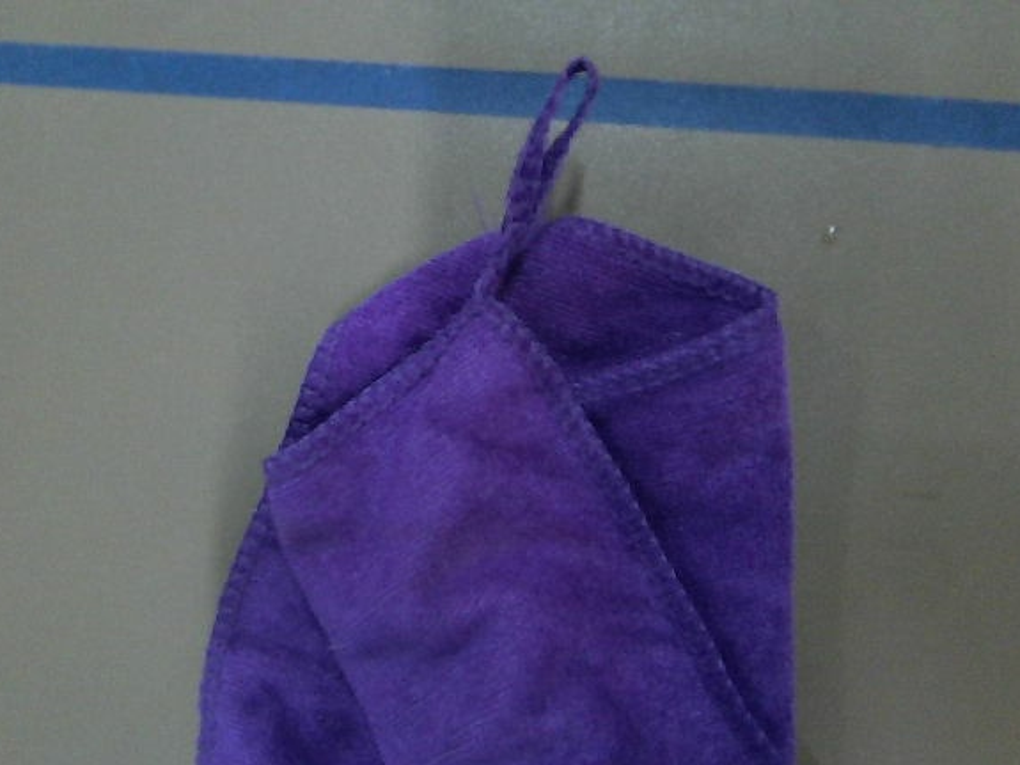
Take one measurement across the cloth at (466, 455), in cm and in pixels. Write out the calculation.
True size ≈ 10.4 cm
Edge pixels: (272, 455), (790, 455)
Size in the image = 790 − 272 = 518 px
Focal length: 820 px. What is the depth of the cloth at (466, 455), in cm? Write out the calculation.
Distance from the camera = focal length × true size ÷ size in the image = 820 × 10.4 ÷ 518 = 16.5 cm
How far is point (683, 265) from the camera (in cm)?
17.1
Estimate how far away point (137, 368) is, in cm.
18.9
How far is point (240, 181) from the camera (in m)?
0.186
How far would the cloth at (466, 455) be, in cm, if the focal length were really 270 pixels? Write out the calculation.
Distance from the camera = focal length × true size ÷ size in the image = 270 × 10.4 ÷ 518 = 5.4 cm
